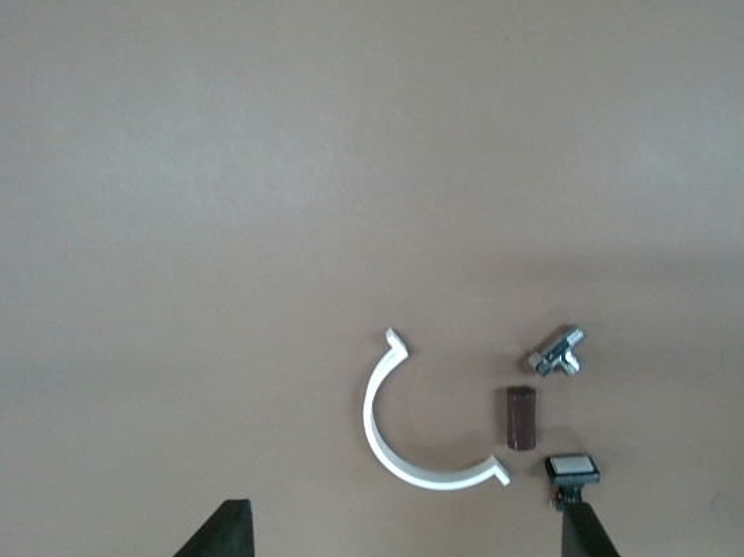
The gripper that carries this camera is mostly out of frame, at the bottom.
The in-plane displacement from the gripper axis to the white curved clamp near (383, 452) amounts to 1.9 inches left and 3.6 inches down.
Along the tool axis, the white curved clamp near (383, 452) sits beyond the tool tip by 14.3 inches.
